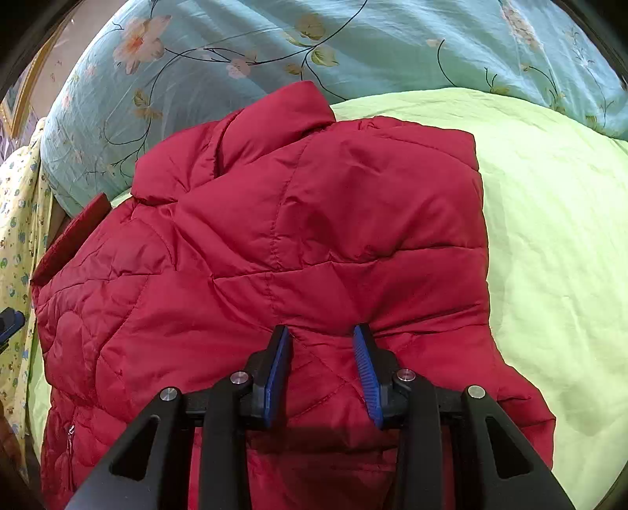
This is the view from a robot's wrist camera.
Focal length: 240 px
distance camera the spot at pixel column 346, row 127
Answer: It's about 18.4cm away.
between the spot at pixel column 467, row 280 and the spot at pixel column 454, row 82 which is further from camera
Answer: The spot at pixel column 454, row 82 is further away.
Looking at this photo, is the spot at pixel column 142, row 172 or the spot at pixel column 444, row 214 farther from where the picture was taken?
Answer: The spot at pixel column 142, row 172 is the more distant one.
